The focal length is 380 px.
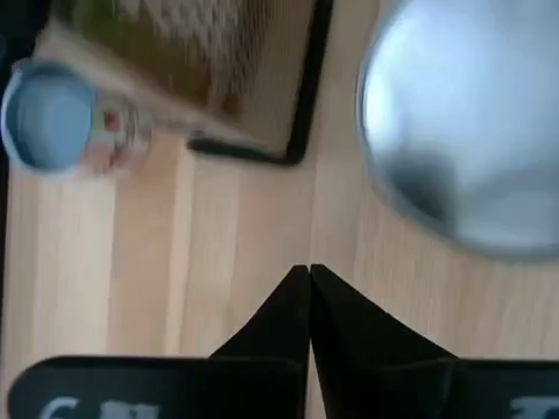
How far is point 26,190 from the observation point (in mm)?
283

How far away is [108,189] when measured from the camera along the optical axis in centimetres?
26.5

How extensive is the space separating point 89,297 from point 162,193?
97 millimetres

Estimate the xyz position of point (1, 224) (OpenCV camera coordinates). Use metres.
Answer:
(-0.216, 0.011, 0.285)

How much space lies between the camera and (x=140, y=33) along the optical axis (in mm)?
95

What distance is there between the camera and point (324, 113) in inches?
8.88

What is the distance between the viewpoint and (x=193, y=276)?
9.80 inches

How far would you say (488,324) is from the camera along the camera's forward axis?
165 mm

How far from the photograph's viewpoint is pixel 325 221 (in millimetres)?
226

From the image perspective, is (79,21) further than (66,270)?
No

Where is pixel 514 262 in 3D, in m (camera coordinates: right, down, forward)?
(0.100, 0.023, 0.162)

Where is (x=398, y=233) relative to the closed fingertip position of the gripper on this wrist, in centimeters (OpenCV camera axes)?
(4.7, -0.9, 6.4)

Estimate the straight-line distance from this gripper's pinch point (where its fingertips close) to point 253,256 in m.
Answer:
0.13

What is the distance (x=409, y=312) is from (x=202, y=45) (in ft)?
0.46

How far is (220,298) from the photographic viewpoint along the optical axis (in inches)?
9.63

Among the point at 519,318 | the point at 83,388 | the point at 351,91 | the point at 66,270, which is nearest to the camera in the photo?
the point at 83,388

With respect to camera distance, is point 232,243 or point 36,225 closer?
point 232,243

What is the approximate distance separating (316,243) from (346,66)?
0.346 ft

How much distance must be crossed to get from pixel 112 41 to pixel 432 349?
0.09m

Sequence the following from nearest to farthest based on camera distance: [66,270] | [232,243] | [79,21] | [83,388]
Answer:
1. [83,388]
2. [79,21]
3. [232,243]
4. [66,270]

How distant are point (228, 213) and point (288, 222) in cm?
4.0

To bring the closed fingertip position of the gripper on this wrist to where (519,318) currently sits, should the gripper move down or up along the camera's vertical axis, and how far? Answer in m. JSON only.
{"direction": "down", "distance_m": 0.026}

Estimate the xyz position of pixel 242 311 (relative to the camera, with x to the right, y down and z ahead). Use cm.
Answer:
(-2.4, 6.5, 24.1)

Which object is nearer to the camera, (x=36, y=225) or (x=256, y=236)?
(x=256, y=236)

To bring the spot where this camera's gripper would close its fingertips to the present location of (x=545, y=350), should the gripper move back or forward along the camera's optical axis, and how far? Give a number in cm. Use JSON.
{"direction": "forward", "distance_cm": 5.0}

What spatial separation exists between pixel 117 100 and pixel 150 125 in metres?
0.03

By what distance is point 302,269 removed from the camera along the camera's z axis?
103mm
